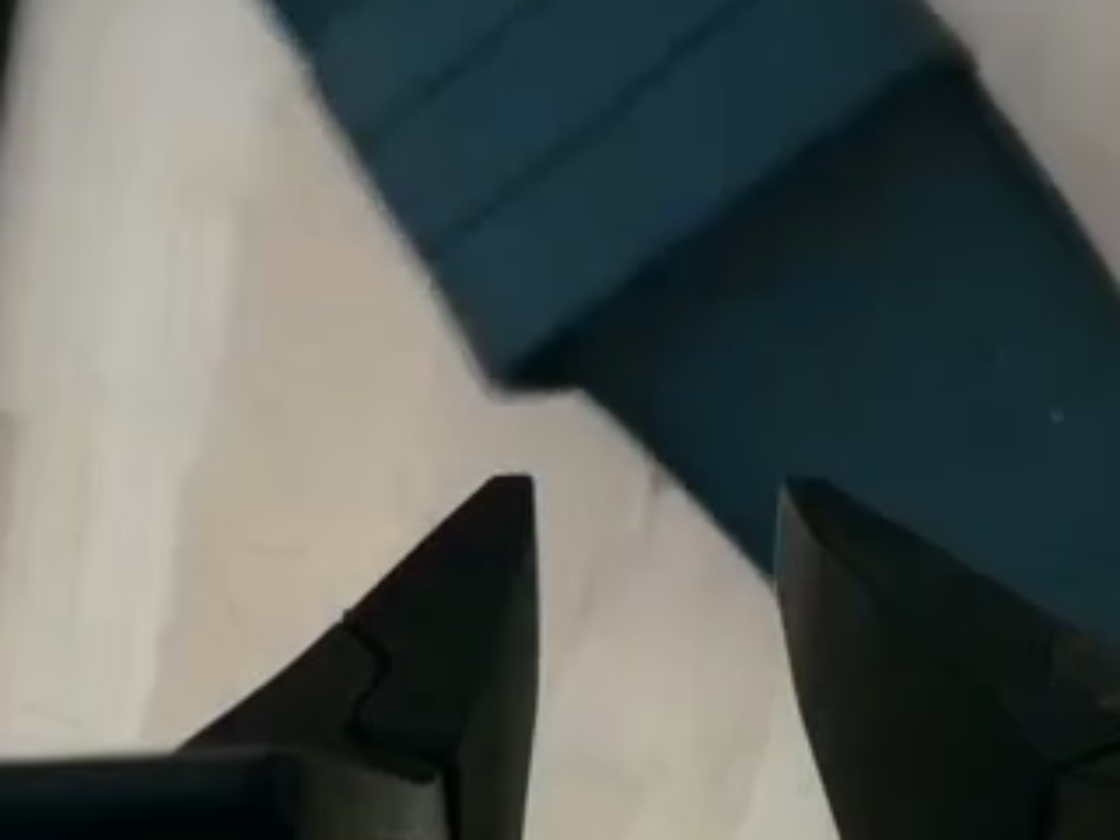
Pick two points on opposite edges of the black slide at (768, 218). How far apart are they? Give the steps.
Real size ≈ 9.0 cm
Endpoints: (516, 384), (979, 81)
Size in the image = √((979 - 516)² + (384 - 81)²) = 553 px
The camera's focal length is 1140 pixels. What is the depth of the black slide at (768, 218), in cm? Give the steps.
Depth = focal length · real size / size in the image = 1140 · 9.0 / 553 = 18.6 cm
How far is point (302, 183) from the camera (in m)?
0.242
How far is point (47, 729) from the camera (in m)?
0.284
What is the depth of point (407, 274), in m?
0.241
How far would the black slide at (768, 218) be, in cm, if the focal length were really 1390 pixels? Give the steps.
Depth = focal length · real size / size in the image = 1390 · 9.0 / 553 = 22.6 cm
